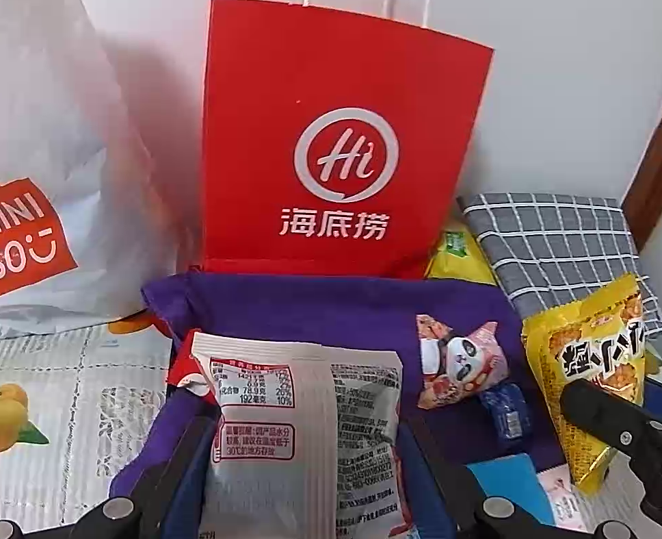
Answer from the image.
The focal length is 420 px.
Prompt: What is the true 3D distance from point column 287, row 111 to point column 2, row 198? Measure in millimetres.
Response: About 219 millimetres

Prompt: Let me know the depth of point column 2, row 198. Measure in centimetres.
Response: About 22.9 centimetres

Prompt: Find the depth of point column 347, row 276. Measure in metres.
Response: About 0.404 metres

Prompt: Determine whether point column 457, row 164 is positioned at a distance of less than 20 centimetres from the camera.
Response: No

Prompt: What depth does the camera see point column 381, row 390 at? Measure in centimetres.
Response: About 12.1 centimetres

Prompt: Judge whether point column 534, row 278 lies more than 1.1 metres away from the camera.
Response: No

